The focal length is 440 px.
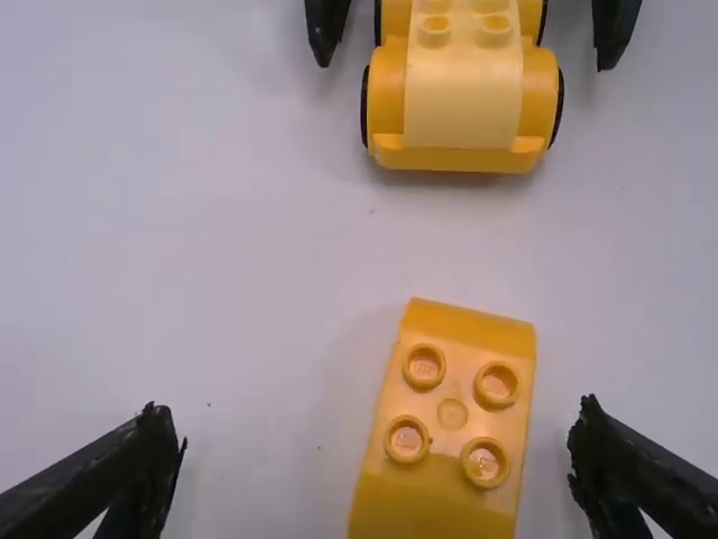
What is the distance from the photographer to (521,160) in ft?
0.425

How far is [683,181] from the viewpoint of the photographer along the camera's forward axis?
14.2 cm

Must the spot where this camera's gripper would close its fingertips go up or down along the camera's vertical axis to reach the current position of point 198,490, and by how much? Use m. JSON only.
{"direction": "down", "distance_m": 0.020}

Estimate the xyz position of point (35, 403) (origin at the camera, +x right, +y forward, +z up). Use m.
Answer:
(-0.094, 0.123, -0.037)

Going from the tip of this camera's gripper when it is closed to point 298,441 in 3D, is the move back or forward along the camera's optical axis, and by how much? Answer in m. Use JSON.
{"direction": "forward", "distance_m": 0.018}

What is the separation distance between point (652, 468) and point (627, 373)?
0.053 meters

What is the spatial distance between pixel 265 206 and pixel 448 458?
10.0cm

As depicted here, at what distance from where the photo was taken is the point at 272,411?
0.117m

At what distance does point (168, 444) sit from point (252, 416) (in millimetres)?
28

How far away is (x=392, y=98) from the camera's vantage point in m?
0.128

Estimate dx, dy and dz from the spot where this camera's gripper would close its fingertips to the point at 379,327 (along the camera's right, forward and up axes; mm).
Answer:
(3, 31, 19)

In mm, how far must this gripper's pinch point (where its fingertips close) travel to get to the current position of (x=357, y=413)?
21

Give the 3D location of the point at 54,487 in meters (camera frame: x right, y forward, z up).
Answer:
(-0.044, 0.061, -0.030)

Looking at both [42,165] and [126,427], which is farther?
[42,165]

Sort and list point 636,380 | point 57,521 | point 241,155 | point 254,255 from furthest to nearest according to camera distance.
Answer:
point 241,155 → point 254,255 → point 636,380 → point 57,521

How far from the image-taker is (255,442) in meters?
0.113

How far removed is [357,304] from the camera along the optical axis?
0.130m

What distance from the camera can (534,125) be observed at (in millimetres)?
126

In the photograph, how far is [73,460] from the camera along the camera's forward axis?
0.223 ft

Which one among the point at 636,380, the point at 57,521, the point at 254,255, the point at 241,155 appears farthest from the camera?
the point at 241,155

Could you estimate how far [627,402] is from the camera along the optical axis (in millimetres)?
112

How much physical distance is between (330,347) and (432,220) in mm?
52

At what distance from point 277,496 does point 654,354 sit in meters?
0.105

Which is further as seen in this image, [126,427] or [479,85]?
[479,85]

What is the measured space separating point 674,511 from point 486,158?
9.7 centimetres

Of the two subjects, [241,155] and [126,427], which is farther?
[241,155]

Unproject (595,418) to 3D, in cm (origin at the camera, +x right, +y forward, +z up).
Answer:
(4.4, 8.5, -2.8)
